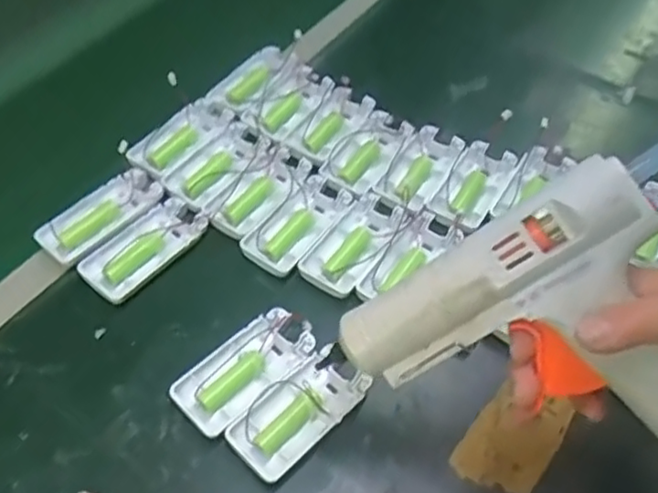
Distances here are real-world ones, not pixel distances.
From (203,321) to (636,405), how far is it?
0.29 m

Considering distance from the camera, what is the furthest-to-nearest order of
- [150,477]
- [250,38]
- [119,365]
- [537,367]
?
[250,38] → [119,365] → [150,477] → [537,367]

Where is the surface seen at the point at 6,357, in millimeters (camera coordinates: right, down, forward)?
(-218, 75, 451)

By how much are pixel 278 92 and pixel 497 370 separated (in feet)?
1.08

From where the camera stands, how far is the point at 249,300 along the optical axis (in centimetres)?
49.0

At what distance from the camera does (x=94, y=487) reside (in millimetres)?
402

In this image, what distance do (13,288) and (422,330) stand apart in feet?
1.00

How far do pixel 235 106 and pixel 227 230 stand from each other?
0.15 metres

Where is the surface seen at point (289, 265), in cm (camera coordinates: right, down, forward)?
(-3.0, 1.4, 49.8)

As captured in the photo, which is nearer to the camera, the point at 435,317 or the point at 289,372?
the point at 435,317

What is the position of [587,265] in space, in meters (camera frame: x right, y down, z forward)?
(0.126, 0.009, 0.325)

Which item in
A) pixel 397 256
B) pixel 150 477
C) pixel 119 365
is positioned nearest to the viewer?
pixel 150 477

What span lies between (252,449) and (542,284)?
200mm

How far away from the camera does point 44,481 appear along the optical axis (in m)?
0.40

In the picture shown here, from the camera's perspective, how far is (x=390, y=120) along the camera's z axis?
596 millimetres

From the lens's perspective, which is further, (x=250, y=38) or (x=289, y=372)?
(x=250, y=38)

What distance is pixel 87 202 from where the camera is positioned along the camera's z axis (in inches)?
21.06

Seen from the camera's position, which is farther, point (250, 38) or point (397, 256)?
point (250, 38)

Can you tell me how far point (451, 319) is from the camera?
13.80 inches

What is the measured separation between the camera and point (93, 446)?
0.42 metres

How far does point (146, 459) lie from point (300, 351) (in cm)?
11.9

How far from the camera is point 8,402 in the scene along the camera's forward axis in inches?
17.01

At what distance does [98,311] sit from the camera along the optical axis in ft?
1.55
